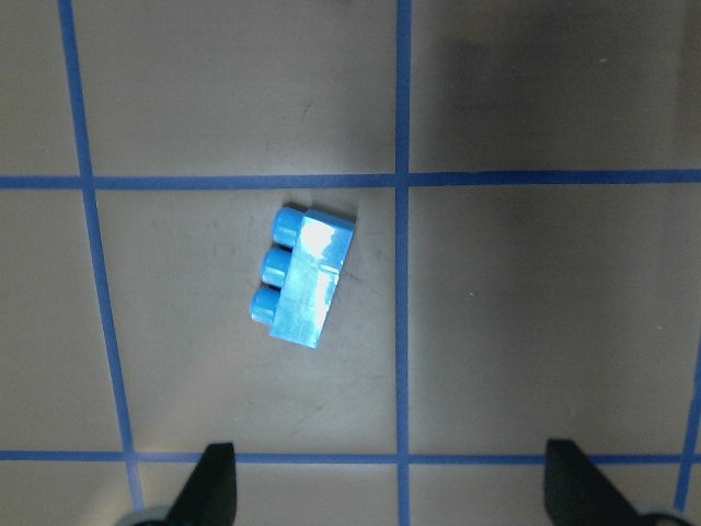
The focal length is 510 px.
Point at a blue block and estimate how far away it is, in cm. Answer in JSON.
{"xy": [314, 238], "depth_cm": 36.3}
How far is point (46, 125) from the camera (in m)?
0.378
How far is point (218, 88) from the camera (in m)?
0.367
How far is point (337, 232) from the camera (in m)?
0.362
